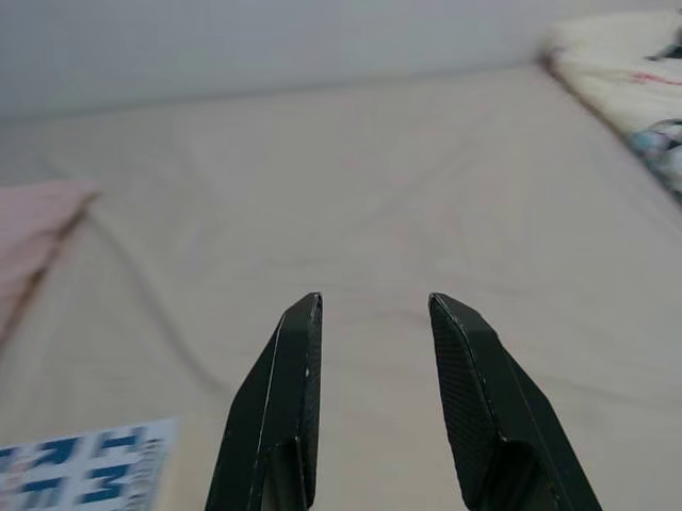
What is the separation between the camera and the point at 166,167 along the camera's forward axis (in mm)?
780

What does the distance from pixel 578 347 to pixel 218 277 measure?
0.426 metres

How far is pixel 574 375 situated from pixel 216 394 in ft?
1.183

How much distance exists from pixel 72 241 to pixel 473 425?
0.722 meters

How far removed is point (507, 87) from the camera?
0.869m

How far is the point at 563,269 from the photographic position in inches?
20.68

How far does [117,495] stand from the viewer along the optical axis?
0.371 meters

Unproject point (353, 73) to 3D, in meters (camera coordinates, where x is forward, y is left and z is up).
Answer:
(0.933, -0.028, 0.382)

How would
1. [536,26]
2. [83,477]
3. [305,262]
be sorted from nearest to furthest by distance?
[83,477], [305,262], [536,26]

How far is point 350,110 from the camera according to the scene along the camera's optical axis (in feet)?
2.789

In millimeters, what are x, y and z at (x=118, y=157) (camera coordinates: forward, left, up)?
(815, 416, 178)

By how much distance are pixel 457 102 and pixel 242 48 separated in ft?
1.463

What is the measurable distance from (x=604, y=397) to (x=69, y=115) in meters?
1.086

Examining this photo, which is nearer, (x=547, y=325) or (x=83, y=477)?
(x=83, y=477)

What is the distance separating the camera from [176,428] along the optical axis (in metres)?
0.425

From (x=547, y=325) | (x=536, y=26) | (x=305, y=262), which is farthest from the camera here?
(x=536, y=26)

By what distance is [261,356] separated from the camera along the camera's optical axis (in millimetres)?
82

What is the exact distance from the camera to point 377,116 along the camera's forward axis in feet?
2.719

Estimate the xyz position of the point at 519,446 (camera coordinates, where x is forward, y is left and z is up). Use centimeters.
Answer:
(6.6, -2.7, -3.0)

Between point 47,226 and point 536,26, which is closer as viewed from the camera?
point 47,226

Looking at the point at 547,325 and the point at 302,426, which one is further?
the point at 547,325

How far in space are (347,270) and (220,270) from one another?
0.169 m

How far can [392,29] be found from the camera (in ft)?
2.874
